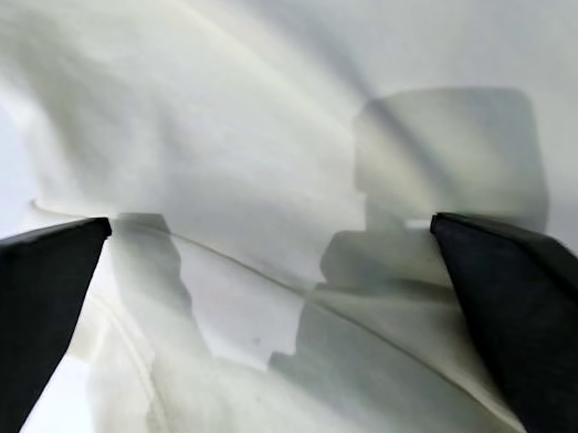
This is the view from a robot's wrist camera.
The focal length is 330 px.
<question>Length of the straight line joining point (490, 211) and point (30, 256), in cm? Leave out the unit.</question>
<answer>10.9</answer>
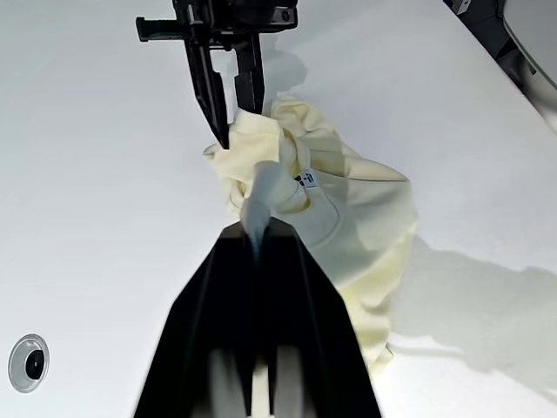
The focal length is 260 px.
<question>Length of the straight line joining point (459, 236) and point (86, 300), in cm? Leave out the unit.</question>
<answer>38.8</answer>
